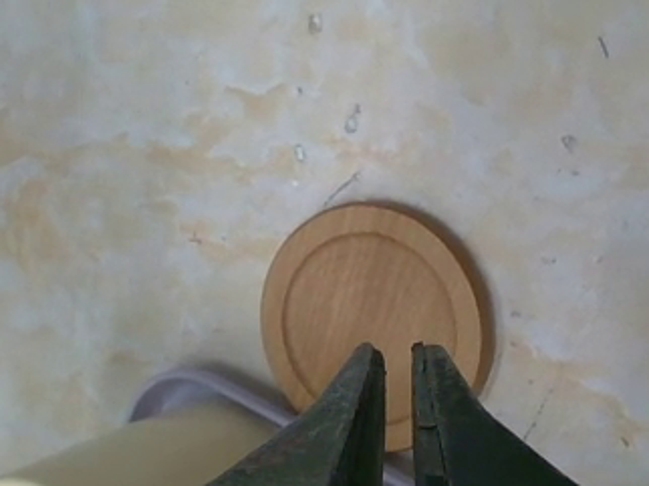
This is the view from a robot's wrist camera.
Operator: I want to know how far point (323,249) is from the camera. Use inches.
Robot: 11.3in
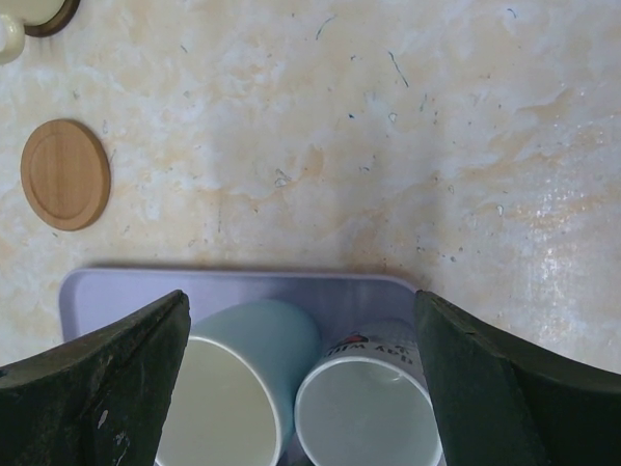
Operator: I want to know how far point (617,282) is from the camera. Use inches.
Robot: 8.7in
